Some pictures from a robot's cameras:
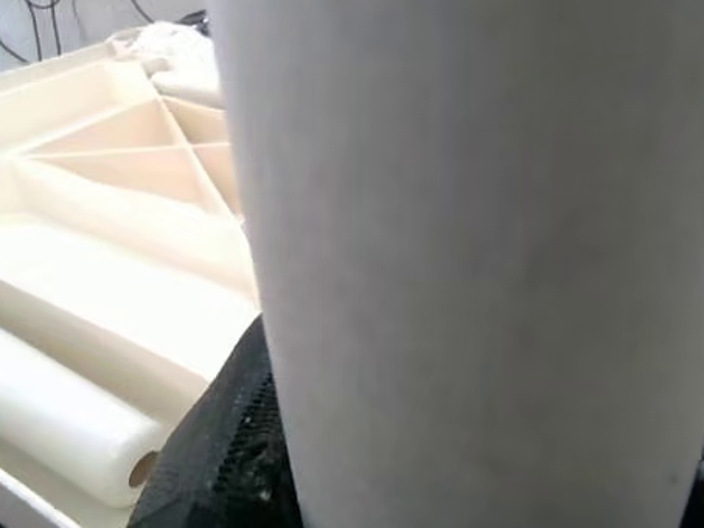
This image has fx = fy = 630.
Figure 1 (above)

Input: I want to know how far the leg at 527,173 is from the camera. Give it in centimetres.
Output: It's about 4.4 centimetres away.
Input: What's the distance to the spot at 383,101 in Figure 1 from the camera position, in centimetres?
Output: Looks like 4.4 centimetres.
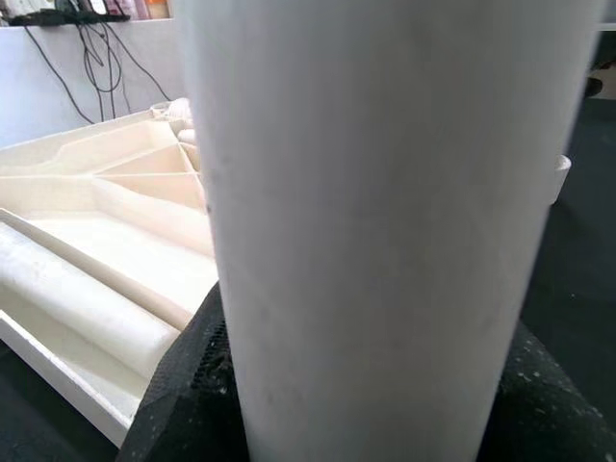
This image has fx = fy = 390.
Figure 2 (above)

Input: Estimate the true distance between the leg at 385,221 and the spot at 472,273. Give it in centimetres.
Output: Close to 1.5 centimetres.
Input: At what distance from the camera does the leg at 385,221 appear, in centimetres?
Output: Approximately 4.9 centimetres.
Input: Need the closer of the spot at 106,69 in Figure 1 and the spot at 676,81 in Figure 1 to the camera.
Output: It's the spot at 676,81 in Figure 1.
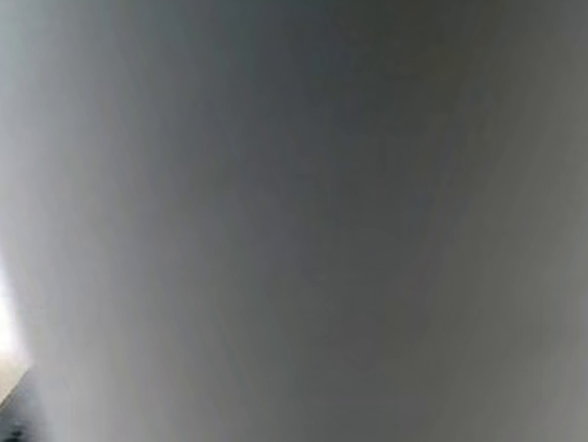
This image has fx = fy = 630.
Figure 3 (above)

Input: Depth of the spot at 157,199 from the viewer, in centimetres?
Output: Approximately 4.8 centimetres.
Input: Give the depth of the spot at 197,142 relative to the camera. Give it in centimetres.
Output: 4.6 centimetres from the camera.
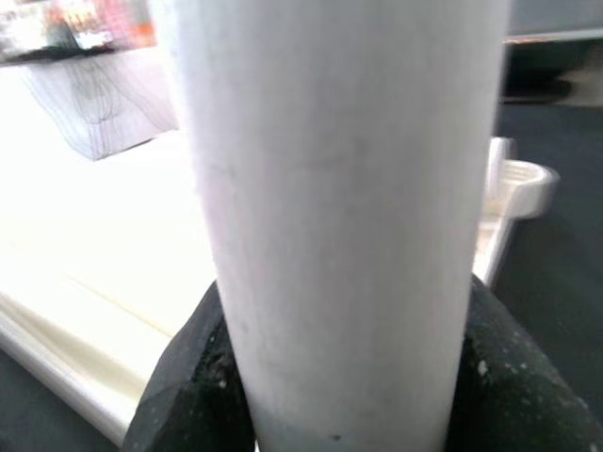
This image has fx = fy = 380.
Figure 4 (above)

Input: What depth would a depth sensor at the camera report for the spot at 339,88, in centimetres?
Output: Depth: 4.4 centimetres.
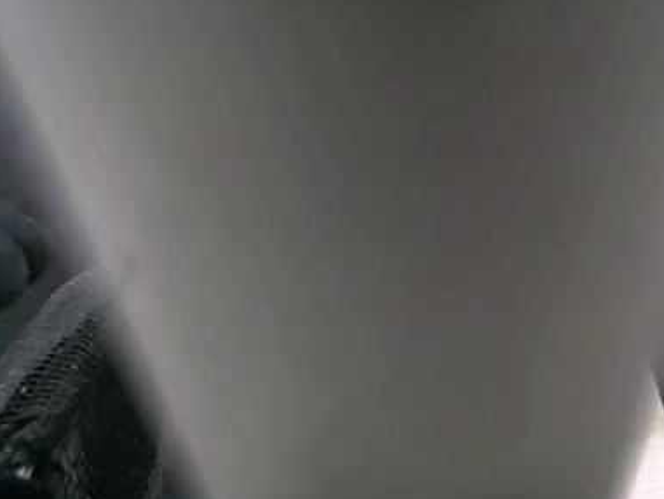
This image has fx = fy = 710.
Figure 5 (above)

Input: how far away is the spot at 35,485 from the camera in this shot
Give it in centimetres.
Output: The depth is 6.4 centimetres.
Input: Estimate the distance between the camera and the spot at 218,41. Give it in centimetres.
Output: Looks like 4.3 centimetres.
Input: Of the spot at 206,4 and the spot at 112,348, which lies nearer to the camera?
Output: The spot at 206,4 is closer to the camera.
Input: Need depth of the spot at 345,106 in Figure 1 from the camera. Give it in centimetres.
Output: Looks like 4.5 centimetres.
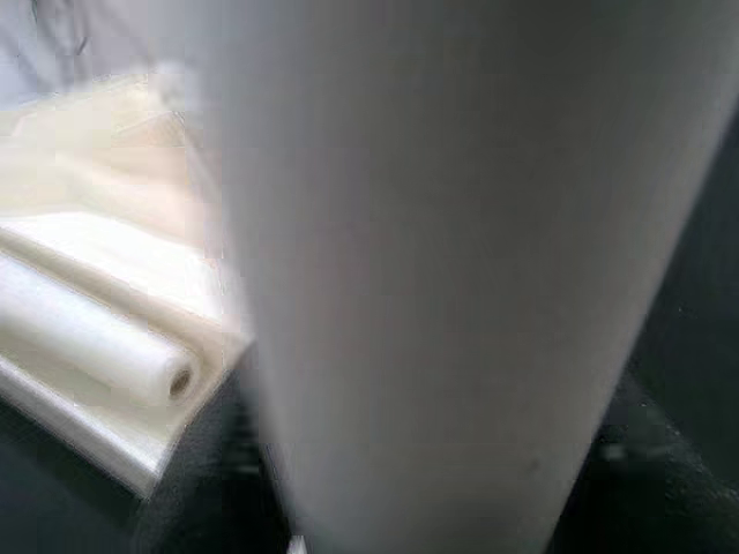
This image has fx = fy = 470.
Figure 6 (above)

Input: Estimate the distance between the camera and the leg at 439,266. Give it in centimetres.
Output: Roughly 4.4 centimetres from the viewpoint.
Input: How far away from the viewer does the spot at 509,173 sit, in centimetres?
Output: The spot at 509,173 sits about 3.9 centimetres away.
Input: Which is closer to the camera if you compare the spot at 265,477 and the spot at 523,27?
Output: It looks like the spot at 523,27 is nearer.
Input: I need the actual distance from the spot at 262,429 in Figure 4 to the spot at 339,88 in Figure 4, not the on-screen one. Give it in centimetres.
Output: Estimated: 5.5 centimetres.
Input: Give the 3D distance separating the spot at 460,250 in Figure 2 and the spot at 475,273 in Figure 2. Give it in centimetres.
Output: ~0.5 centimetres
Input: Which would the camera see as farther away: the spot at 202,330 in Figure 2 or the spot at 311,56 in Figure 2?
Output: The spot at 202,330 in Figure 2 is further away.
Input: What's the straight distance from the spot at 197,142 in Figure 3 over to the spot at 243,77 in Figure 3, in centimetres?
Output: Roughly 0.6 centimetres.
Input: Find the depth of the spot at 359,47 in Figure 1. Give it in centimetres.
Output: Maybe 4.3 centimetres.
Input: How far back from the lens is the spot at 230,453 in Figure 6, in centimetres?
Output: It's about 6.0 centimetres away.
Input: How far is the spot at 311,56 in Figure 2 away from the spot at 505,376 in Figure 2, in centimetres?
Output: They're about 5.5 centimetres apart.
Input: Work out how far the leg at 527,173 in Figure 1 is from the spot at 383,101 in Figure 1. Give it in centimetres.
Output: I get 1.1 centimetres.
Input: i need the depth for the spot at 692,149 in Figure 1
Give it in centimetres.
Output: Around 4.3 centimetres.
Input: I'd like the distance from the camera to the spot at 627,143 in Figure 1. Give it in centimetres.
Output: The spot at 627,143 in Figure 1 sits about 4.2 centimetres away.
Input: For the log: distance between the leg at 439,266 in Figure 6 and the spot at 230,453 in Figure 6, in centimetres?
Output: It comes to 3.8 centimetres.
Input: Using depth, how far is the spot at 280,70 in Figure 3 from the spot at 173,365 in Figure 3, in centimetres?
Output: About 2.7 centimetres.
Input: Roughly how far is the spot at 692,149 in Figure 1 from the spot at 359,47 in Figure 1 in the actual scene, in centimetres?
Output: I'd say 2.5 centimetres.
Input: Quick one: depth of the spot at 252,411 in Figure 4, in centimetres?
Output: Depth: 6.4 centimetres.
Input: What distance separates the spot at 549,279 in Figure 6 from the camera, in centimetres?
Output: Around 4.5 centimetres.
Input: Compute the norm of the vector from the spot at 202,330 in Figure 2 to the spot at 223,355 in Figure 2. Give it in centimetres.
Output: ~0.6 centimetres
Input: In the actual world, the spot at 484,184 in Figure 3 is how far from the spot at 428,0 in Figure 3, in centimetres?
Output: Just about 1.3 centimetres.
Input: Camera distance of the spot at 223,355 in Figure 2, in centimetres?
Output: 6.1 centimetres from the camera.
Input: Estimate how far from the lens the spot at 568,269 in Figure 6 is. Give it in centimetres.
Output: Depth: 4.5 centimetres.
